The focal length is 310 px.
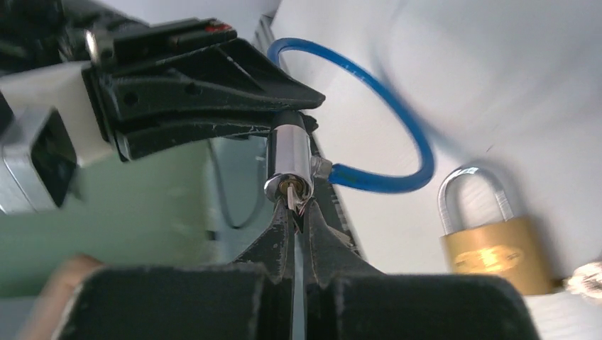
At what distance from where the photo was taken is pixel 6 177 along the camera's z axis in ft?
0.438

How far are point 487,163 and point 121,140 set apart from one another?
0.260m

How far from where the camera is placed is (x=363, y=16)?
1.268 ft

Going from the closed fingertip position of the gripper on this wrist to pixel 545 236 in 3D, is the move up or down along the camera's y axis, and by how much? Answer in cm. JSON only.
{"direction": "down", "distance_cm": 2.8}

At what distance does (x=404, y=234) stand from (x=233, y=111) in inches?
8.27

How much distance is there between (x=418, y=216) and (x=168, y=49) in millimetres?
251

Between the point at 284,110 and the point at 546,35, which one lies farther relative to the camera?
the point at 546,35

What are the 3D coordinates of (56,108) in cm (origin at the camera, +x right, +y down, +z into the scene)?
(-12.9, -3.2, 15.8)

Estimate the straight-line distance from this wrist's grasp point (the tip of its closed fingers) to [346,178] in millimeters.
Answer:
46

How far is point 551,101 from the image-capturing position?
208 millimetres

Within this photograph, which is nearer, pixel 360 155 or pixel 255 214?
pixel 360 155

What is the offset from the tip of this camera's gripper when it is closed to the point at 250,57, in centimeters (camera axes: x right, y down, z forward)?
(-3.6, -9.5, 6.3)

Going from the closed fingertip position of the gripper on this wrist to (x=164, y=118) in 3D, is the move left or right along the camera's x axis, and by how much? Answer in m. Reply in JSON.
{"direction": "left", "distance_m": 0.082}

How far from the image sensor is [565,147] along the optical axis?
19.9 cm

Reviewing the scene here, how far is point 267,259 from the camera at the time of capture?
79mm

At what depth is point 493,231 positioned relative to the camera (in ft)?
0.719

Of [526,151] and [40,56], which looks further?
[526,151]

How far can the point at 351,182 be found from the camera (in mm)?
188

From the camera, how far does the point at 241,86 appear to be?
0.650 ft

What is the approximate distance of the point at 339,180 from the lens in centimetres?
18.5

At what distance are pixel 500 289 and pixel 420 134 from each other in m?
0.270

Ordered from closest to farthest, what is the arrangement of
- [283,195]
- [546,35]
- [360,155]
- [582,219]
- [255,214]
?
[283,195] < [582,219] < [546,35] < [360,155] < [255,214]

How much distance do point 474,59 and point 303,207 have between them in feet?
0.732

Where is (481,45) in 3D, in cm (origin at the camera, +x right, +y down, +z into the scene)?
(14.8, -10.4, 25.3)

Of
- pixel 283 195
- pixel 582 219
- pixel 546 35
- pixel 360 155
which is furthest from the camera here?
pixel 360 155

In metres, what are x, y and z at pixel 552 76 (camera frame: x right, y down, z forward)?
(0.171, -0.064, 0.208)

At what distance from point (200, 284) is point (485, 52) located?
0.953ft
